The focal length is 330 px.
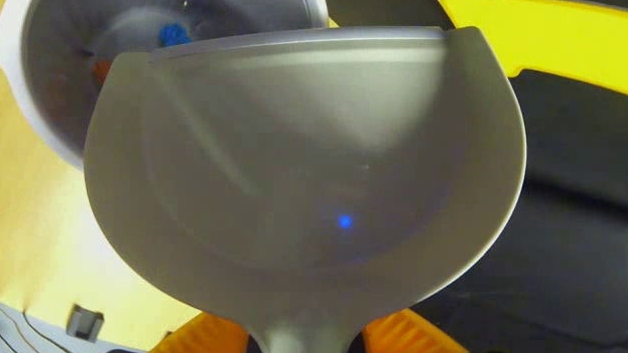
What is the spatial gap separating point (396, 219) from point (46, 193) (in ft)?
1.40

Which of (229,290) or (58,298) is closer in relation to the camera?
(229,290)

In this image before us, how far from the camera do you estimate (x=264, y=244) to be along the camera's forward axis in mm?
153

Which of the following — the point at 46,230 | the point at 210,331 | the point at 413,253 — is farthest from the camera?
the point at 46,230

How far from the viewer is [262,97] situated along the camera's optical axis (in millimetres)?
157

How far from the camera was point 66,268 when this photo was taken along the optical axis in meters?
0.36

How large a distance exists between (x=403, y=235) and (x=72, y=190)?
0.41 m

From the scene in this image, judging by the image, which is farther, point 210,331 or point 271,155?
point 271,155

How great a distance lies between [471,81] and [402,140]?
0.169ft

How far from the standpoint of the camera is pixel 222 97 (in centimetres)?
15.7

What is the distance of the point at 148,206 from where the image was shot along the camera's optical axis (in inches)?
5.44

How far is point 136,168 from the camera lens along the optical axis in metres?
0.14

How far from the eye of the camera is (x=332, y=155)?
0.531 feet

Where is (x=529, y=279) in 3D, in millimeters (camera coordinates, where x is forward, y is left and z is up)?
(578, -491, -282)

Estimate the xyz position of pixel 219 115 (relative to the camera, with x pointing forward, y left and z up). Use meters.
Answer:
(0.159, 0.050, 0.036)

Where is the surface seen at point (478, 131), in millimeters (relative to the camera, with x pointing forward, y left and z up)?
(139, -80, 23)

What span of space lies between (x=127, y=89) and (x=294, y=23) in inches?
5.91

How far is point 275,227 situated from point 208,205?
0.118 feet

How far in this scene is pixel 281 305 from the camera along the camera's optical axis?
0.384ft

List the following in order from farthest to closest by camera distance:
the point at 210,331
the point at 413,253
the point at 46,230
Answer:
the point at 46,230 > the point at 413,253 > the point at 210,331

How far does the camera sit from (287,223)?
15.7 cm

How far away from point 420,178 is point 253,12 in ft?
0.69

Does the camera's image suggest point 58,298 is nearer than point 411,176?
No
